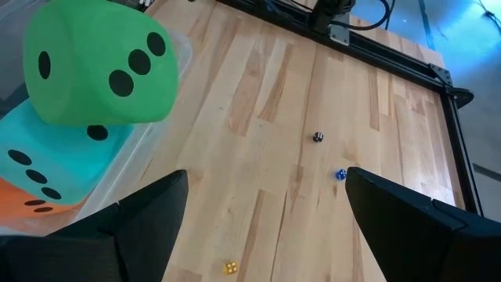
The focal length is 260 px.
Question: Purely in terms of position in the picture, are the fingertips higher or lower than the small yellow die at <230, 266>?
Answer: Higher.

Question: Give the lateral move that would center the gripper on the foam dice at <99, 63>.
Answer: Left by 9.7 centimeters.

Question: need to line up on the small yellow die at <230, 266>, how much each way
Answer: Left by 3.5 centimeters / down by 21.5 centimeters.

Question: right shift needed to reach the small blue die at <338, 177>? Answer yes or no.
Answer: Yes.

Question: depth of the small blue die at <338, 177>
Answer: 44.1 centimeters.

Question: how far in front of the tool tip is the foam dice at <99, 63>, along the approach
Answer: 5.6 centimeters.

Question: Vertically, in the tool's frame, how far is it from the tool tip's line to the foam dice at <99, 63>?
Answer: Up by 4.6 centimeters.

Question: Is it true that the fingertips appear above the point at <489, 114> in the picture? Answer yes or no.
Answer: No.

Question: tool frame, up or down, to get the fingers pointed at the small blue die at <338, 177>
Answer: Down.

